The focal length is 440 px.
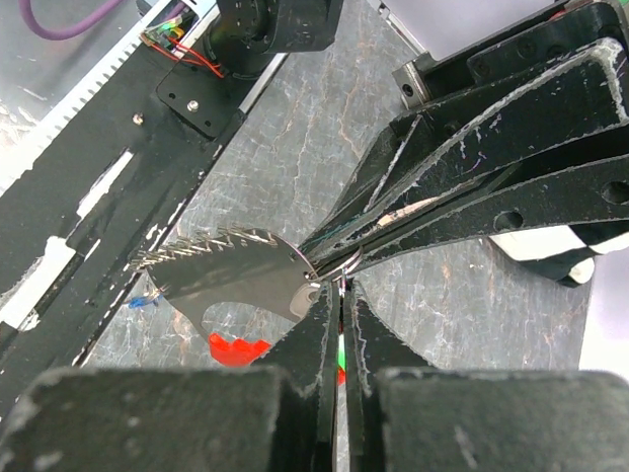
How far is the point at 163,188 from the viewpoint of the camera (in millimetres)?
415

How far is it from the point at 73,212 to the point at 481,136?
347mm

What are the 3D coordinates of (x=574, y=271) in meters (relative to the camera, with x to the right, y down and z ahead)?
(0.444, 0.061, 0.712)

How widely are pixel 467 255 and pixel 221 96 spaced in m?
0.399

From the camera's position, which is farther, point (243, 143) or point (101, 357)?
point (243, 143)

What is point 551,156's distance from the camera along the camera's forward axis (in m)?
0.128

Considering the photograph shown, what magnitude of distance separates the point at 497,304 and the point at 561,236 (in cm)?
14.3

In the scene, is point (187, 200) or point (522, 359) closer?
point (187, 200)

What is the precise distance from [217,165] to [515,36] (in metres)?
0.355

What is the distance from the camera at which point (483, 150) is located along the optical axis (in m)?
0.132

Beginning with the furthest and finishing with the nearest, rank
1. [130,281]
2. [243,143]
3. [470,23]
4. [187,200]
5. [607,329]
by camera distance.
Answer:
[607,329] > [470,23] > [243,143] > [187,200] > [130,281]

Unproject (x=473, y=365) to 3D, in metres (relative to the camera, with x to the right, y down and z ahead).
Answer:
(0.223, 0.181, 0.595)

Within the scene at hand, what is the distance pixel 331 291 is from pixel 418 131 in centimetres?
7.8

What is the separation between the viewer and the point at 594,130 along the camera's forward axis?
11.3 cm

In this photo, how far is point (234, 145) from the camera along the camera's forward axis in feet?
1.515

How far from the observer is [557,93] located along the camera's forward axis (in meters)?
0.114

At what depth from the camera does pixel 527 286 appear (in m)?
0.691

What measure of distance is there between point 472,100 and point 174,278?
153mm

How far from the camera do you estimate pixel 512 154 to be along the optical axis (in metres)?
0.129

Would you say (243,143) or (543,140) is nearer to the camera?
(543,140)

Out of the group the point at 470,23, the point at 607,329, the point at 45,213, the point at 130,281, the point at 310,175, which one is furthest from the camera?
the point at 607,329

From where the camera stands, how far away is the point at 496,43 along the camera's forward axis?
0.473 ft

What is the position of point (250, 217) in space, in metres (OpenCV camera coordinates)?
(-0.065, -0.019, 0.457)
